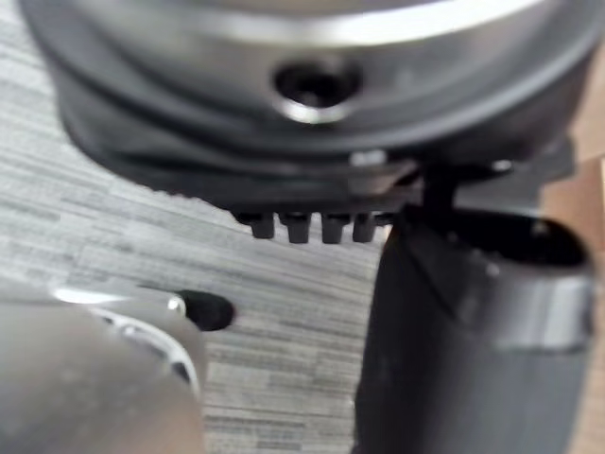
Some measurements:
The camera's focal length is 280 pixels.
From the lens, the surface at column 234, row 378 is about 53.5 cm away.
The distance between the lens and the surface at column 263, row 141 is 4.6 cm.
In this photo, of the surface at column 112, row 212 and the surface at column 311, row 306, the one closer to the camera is the surface at column 112, row 212.
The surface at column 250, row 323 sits 55.9 cm from the camera.
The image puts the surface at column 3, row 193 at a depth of 44.6 cm.
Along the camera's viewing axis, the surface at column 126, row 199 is 51.1 cm out.
